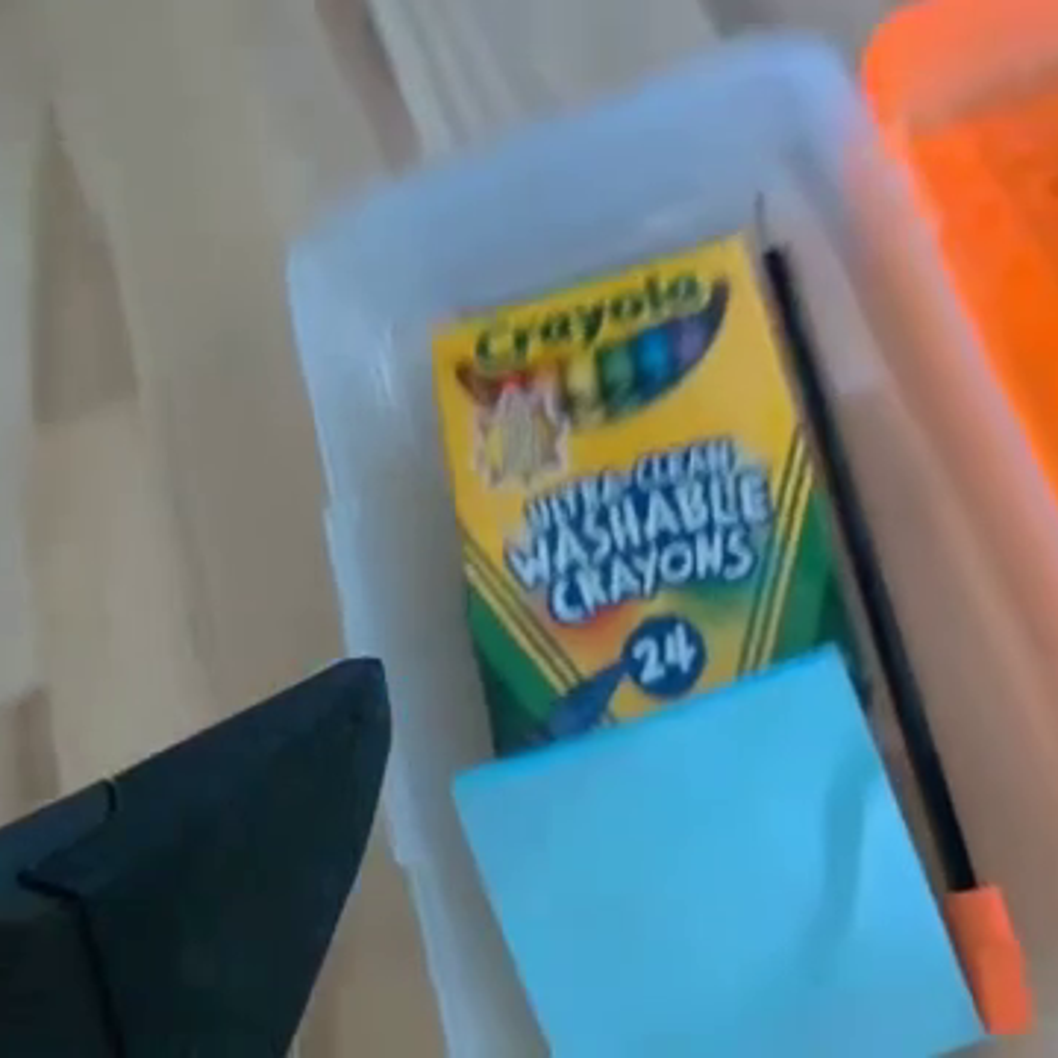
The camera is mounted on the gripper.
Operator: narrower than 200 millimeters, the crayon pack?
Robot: Yes.
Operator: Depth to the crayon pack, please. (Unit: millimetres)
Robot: About 187 millimeters.
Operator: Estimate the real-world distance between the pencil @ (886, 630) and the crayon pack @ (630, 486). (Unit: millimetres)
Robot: About 61 millimeters.
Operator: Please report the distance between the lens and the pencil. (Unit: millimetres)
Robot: About 196 millimeters.
